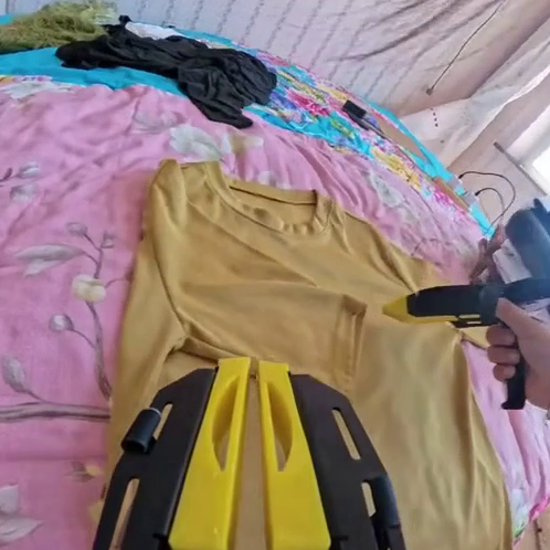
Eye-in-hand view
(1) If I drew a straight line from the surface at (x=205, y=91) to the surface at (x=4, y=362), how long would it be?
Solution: 721mm.
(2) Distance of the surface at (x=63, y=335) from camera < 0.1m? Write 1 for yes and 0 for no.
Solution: 0
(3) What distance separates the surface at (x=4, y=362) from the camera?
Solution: 171mm.
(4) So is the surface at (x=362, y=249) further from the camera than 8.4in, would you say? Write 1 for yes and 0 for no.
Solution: 1
